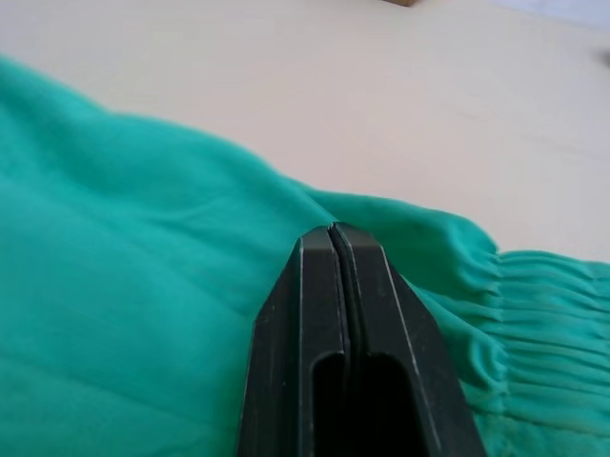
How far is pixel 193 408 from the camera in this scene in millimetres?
71

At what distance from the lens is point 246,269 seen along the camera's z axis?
95mm

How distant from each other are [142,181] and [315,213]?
0.165 feet

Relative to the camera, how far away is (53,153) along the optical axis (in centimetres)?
10.9

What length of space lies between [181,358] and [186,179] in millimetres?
54

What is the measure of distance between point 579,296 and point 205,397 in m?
0.09

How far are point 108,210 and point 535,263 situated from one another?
4.56 inches

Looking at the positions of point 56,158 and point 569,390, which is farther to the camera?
point 56,158

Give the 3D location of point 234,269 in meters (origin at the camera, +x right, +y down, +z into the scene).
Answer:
(-0.018, 0.011, 0.095)

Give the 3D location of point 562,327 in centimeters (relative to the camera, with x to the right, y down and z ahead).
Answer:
(5.9, 2.3, 8.6)

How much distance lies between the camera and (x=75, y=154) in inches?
4.27

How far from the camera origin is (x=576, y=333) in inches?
3.33

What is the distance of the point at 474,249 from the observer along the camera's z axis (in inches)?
4.05

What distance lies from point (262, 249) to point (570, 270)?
0.269 ft

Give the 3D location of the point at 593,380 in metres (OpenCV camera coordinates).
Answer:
(0.060, 0.032, 0.078)

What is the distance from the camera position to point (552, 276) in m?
0.10

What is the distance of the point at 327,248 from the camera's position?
73 millimetres

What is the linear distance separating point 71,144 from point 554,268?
5.48 inches

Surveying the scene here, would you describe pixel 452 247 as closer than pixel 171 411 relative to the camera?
No

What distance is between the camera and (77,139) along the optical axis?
0.361 feet

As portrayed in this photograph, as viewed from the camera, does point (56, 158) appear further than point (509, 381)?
Yes
